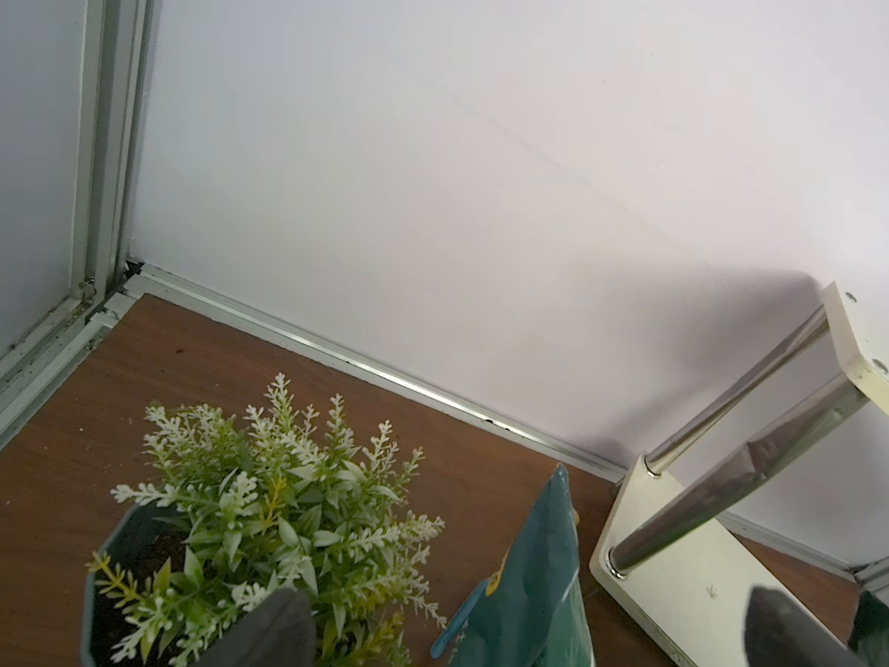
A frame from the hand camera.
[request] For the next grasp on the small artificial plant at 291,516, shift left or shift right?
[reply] left
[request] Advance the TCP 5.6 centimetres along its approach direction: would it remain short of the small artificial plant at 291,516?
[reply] yes
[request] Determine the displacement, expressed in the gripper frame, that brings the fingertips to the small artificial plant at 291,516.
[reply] 10.9 centimetres left / 10.4 centimetres down / 10.7 centimetres forward
